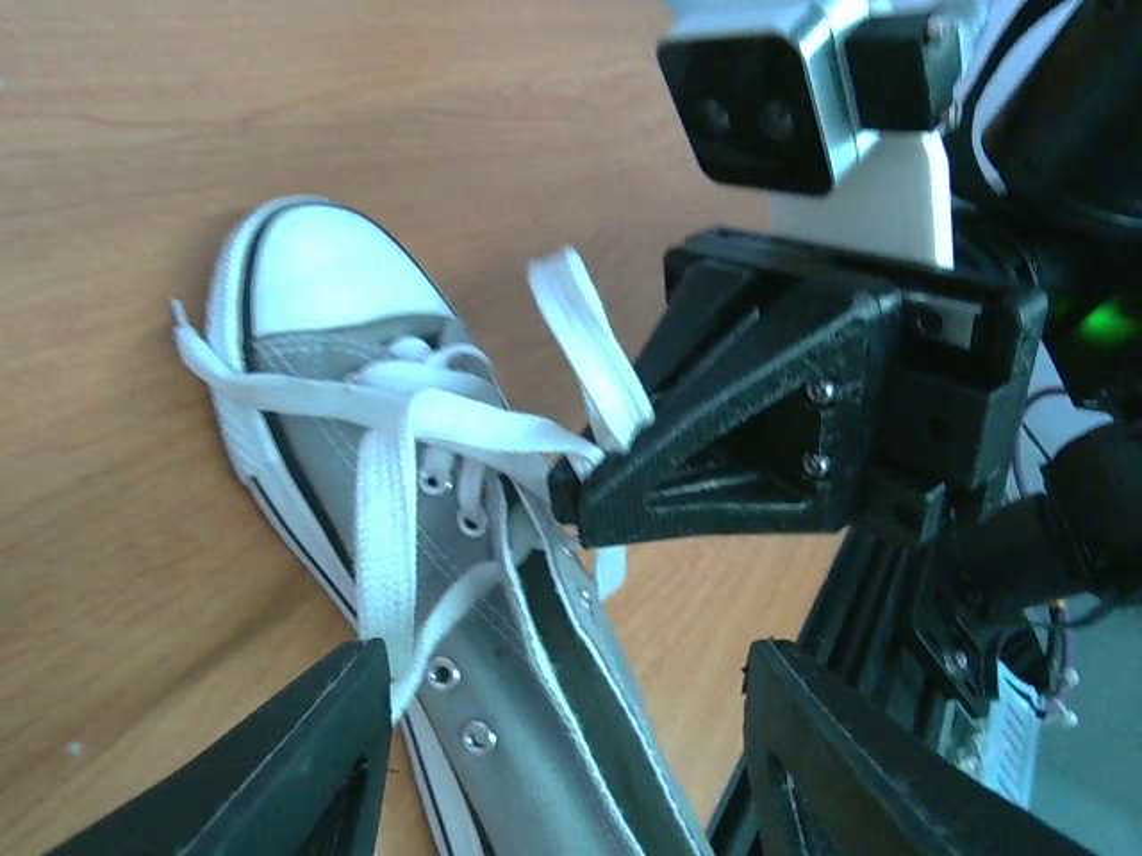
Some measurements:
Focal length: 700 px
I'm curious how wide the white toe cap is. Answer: 0.049 m
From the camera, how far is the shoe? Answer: 0.133 m
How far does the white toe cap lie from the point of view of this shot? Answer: 0.210 m
